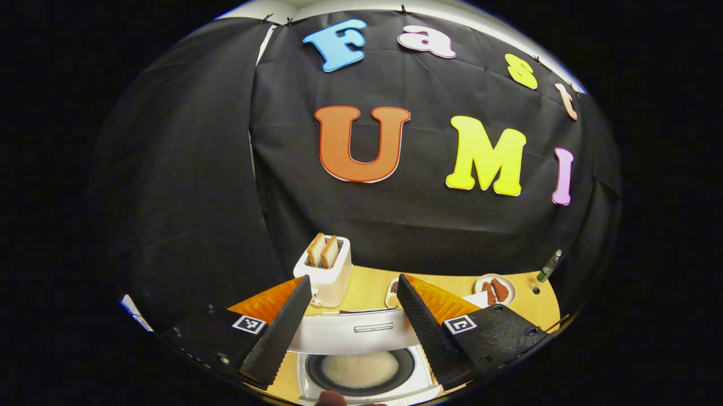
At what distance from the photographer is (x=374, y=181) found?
1.990 ft

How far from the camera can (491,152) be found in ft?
1.61

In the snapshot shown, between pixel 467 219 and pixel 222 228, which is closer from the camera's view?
pixel 222 228

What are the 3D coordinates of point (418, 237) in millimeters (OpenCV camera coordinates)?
(217, 138, 648)

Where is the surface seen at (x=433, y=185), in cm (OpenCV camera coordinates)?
(24.8, -7.9, 57.7)

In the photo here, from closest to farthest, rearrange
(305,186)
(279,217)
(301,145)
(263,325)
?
1. (263,325)
2. (301,145)
3. (305,186)
4. (279,217)

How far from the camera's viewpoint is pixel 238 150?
49.7 cm

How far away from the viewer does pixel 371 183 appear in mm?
607

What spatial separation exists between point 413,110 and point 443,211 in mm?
408

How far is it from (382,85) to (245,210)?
0.70 meters

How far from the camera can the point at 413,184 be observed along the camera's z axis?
1.929ft

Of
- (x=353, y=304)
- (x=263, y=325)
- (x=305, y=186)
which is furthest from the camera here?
(x=305, y=186)

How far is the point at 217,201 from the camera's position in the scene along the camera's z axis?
46.8 cm

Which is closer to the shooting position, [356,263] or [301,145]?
[301,145]

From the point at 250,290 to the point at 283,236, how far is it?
34.3 centimetres

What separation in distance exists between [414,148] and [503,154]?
34.8 cm

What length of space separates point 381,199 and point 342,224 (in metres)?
0.18

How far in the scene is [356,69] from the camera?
17.90 inches

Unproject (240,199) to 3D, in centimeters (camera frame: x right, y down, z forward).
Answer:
(-43.7, -2.6, 54.9)

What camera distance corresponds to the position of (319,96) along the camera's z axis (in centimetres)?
51.3

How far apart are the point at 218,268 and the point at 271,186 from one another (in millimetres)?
434

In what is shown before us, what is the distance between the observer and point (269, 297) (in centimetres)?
10.1
